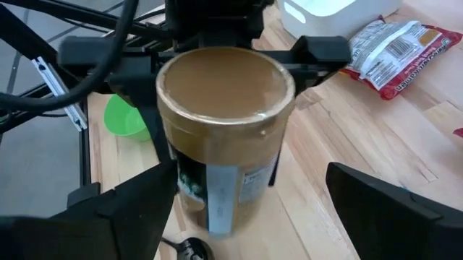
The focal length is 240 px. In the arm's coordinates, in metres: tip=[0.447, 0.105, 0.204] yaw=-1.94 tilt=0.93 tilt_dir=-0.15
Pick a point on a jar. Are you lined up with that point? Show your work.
Jar: at (225, 137)
Going straight down, the gripper lands at: (254, 171)
Error right in the image ≈ -0.004 m
Error up in the image ≈ 0.003 m
Image right, in the arm's axes = (cos(yaw), sin(yaw)) = (cos(-1.94), sin(-1.94)) = (-0.361, -0.933)
Image up, in the arm's axes = (-sin(yaw), cos(yaw)) = (0.933, -0.361)
Move = error right · image right + error up · image up = -0.004 · (-0.361, -0.933) + 0.003 · (0.933, -0.361) = (0.004, 0.003) m
Target = tip + move = (0.447, 0.105) + (0.004, 0.003) = (0.451, 0.108) m
Length of the move = √(0.004² + 0.003²) = 0.005 m
Lined up (within 0.02 m)? 0.005 < 0.02, so yes
